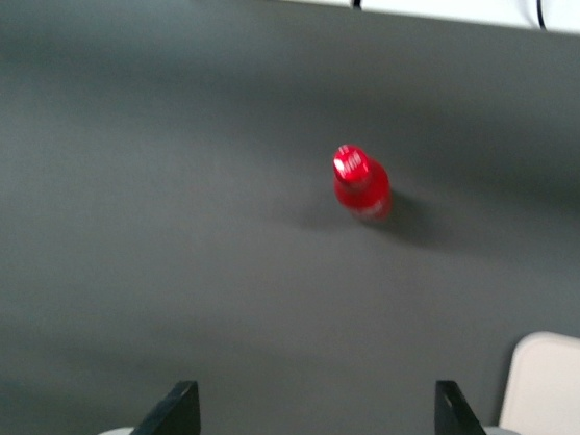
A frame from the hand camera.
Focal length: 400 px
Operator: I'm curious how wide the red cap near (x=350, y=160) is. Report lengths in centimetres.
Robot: about 2.7 centimetres
